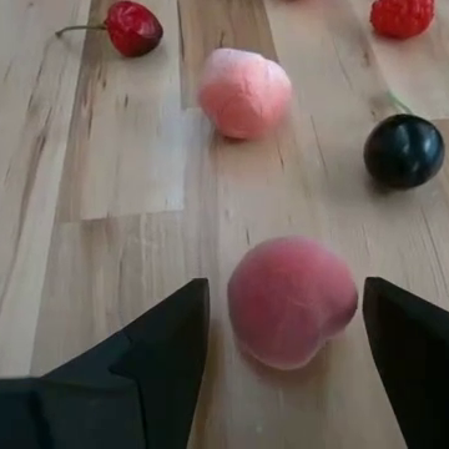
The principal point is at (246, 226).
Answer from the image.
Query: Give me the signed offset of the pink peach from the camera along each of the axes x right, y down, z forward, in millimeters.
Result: 9, 18, 98
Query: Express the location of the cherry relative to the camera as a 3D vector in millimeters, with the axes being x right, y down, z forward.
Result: -51, -84, 170
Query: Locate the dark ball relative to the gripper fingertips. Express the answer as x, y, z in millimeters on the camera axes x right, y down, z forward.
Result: 37, -43, 19
